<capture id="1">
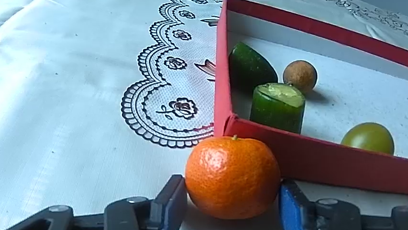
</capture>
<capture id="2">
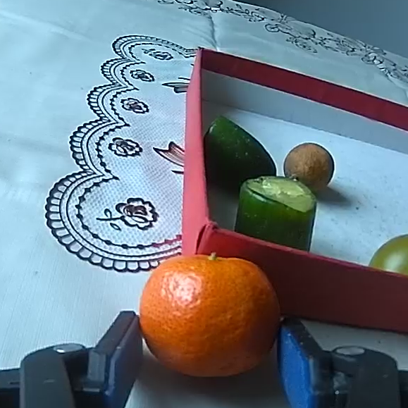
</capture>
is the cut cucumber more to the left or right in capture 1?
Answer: Right.
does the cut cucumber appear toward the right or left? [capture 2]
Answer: Right.
